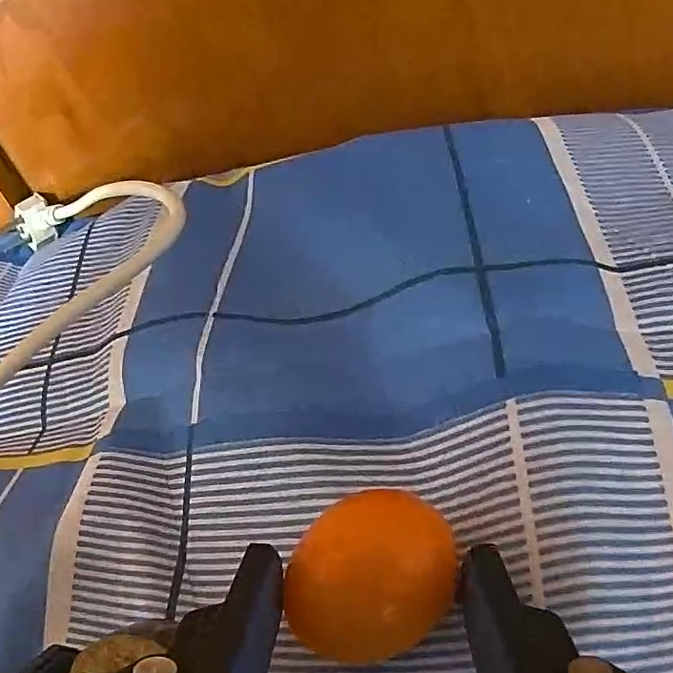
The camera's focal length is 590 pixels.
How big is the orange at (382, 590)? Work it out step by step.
Real span ≈ 3.3 cm
Edges: (313, 521), (427, 635)
Span in pixels = sqrt((427 - 313)^2 + (635 - 521)^2) = 161 px
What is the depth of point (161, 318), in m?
0.20
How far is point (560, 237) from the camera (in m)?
0.18
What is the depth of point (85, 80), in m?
0.24
